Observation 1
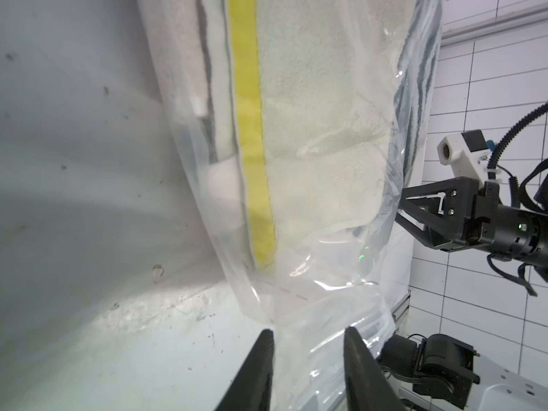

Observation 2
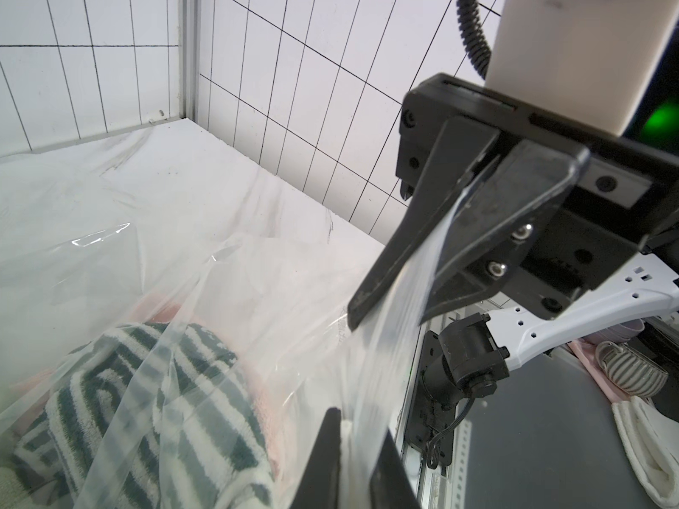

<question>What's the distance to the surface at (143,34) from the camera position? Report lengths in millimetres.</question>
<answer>555</answer>
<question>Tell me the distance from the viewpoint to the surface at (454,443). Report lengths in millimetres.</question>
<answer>416</answer>
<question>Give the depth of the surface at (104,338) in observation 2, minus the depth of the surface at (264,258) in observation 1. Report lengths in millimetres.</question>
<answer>132</answer>
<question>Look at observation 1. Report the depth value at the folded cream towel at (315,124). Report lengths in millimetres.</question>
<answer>139</answer>
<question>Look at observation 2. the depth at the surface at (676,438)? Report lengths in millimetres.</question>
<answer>503</answer>
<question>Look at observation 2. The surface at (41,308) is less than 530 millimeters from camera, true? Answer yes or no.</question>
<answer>yes</answer>
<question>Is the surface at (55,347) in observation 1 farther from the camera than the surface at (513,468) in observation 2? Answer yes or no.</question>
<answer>no</answer>
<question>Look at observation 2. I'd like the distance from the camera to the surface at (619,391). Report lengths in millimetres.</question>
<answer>595</answer>
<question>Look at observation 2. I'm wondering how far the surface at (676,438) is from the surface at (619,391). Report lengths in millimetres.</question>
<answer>100</answer>
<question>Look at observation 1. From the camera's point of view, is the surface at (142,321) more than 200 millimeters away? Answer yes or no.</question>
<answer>no</answer>
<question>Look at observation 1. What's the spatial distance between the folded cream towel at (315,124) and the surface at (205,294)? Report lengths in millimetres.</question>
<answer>116</answer>
